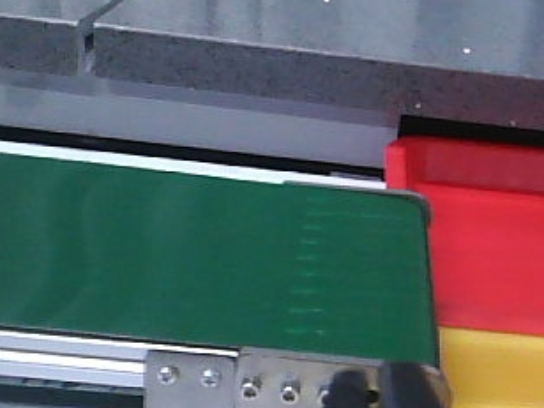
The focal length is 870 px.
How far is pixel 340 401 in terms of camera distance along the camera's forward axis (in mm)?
104

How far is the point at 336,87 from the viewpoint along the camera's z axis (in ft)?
1.983

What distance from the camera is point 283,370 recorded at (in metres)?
0.323

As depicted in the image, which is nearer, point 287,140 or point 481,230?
point 481,230

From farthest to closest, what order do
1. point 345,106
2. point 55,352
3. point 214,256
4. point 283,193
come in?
point 345,106 → point 283,193 → point 214,256 → point 55,352

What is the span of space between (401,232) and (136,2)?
35.1 cm

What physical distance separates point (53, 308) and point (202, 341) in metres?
0.059

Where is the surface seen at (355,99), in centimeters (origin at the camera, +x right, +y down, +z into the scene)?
(5.9, -7.3, 60.6)

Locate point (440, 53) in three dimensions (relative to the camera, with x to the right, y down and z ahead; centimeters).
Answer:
(12.1, -10.8, 61.6)

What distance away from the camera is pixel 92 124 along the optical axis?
659mm

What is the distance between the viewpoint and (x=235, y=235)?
40.6cm

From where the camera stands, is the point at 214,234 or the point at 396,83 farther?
the point at 396,83

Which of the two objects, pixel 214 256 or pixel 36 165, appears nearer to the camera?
pixel 214 256

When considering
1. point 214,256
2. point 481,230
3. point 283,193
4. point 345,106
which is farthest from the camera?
point 345,106

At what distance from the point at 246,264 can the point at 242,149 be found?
0.279 m

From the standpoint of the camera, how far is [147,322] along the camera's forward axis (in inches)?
13.36

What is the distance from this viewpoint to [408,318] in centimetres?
35.0

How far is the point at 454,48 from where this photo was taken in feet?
2.080

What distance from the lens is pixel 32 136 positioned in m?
0.670

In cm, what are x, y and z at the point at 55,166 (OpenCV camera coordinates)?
(-10.9, -1.9, 45.9)

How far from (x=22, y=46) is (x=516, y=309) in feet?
1.249

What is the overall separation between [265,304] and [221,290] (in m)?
0.021

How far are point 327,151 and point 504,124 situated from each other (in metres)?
0.131
